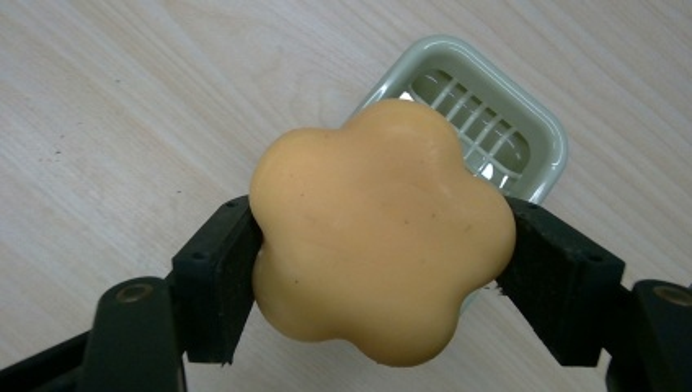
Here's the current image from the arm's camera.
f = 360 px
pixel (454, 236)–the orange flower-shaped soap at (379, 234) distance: 0.6 in.
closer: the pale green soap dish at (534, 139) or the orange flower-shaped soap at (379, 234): The orange flower-shaped soap.
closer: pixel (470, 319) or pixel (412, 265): Pixel (412, 265).
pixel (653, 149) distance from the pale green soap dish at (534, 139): 3.5 in.
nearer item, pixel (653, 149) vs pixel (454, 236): Pixel (454, 236).
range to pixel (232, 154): 6.7 in.
